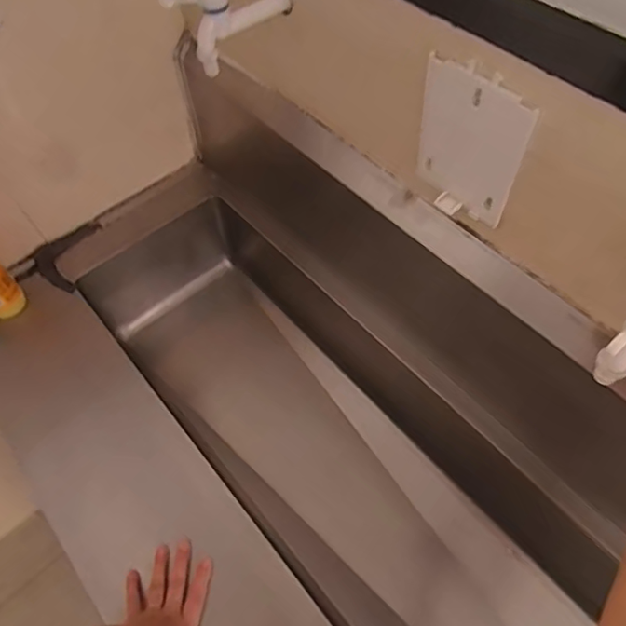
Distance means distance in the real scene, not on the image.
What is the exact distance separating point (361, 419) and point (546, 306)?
2.153ft

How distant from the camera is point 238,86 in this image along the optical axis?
81.9 centimetres

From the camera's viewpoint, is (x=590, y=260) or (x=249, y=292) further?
(x=249, y=292)

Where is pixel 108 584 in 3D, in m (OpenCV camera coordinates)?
(-0.248, 0.329, 0.639)

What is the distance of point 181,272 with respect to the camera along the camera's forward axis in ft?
3.461

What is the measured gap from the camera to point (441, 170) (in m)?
0.555

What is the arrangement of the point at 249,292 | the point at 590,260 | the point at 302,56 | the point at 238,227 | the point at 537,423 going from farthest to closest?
the point at 249,292, the point at 238,227, the point at 537,423, the point at 302,56, the point at 590,260

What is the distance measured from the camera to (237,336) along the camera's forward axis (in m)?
1.184

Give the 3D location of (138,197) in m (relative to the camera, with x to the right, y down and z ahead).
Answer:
(-0.327, -0.215, 0.986)

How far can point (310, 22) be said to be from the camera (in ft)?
1.980

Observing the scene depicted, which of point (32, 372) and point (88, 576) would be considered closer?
point (88, 576)

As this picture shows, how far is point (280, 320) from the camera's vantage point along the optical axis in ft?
3.768

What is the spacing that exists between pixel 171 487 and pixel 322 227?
1.685 feet

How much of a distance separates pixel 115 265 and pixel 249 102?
36.7 cm

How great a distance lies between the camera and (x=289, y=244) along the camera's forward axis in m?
1.028

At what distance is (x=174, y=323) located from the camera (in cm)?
111.8

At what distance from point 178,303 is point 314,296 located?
28.8cm

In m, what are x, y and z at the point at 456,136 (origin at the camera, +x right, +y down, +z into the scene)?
(0.139, -0.171, 0.509)

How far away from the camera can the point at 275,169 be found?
3.171ft

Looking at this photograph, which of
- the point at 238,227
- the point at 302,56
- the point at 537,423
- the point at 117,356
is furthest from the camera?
the point at 238,227

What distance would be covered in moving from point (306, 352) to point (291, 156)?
1.392 feet

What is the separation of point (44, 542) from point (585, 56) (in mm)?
1577

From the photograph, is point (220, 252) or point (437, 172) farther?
point (220, 252)
